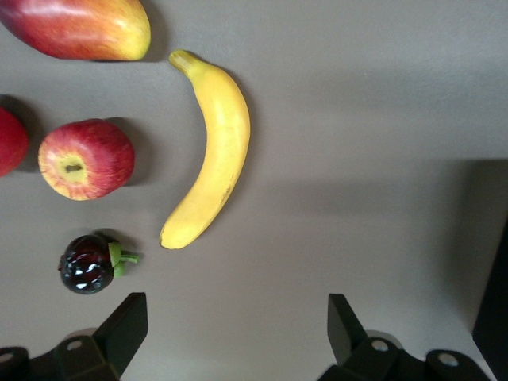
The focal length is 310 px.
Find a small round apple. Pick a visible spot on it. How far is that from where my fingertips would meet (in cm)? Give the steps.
Where the fingertips would meet: at (237, 310), depth ≈ 16.4 cm
Small round apple: at (85, 159), depth ≈ 25.0 cm
Ahead = object depth - fingertip depth = 25.0 - 16.4 = 8.6 cm
Right of the fingertips ≈ -13.0 cm
Down from the fingertips ≈ -9.1 cm
Total distance = √(ahead² + right² + down²) = √(8.6² + (-13.0)² + (-9.1)²) = 18.0 cm
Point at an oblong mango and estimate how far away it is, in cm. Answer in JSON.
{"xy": [75, 28], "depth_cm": 22.4}
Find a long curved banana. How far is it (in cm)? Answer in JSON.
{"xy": [210, 151], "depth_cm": 26.6}
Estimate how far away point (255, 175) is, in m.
0.310
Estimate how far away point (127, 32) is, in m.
0.231
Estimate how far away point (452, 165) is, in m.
0.290
